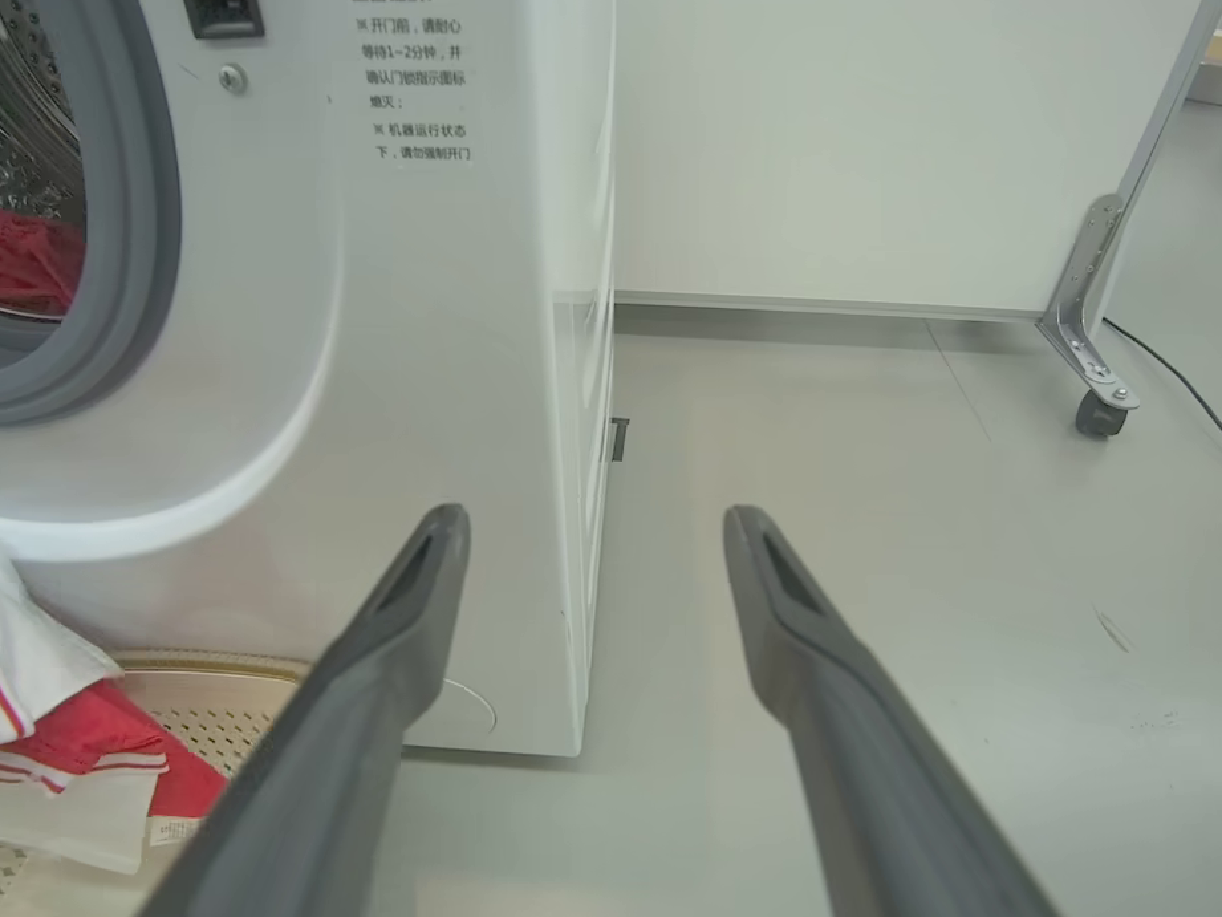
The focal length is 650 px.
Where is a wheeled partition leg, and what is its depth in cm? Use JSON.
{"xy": [1109, 401], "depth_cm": 69.0}
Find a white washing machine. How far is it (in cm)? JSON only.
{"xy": [301, 162], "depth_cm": 20.3}
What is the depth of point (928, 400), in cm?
77.8
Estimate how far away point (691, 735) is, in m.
0.469
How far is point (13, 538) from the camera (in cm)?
33.4
